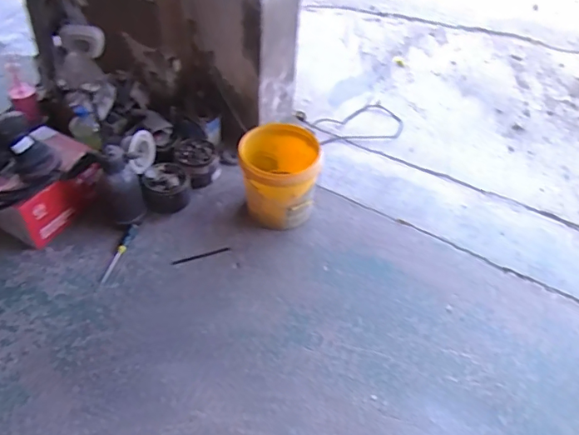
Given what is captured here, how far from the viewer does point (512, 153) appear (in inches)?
82.30

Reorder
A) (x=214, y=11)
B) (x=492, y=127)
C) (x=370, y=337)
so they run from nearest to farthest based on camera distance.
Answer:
1. (x=370, y=337)
2. (x=214, y=11)
3. (x=492, y=127)

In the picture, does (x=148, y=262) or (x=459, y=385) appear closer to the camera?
(x=459, y=385)

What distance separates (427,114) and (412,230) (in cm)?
89.2

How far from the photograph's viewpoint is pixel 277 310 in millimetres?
1403

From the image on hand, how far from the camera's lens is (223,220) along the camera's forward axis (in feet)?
5.281

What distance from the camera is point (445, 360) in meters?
1.336

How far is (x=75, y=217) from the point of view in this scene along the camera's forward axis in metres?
1.588

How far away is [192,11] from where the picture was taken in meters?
1.631

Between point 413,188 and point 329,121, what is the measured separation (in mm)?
523

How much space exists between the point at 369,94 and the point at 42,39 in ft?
4.758

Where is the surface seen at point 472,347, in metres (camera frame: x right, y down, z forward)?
(0.519, 0.370, 1.366)

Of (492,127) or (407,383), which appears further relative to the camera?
(492,127)

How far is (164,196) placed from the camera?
1614 millimetres

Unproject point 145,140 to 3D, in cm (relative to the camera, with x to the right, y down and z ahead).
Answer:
(-48.5, -25.9, 163.9)

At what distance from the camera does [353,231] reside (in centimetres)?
161.2

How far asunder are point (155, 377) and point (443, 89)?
199.5 cm

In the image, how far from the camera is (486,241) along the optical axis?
5.352 feet

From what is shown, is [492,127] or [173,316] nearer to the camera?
[173,316]

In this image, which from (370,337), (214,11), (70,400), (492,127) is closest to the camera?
(70,400)

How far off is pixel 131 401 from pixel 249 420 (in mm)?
292

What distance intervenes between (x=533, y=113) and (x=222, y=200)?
1665 millimetres

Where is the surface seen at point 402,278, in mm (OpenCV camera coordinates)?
(351, 191, 1501)
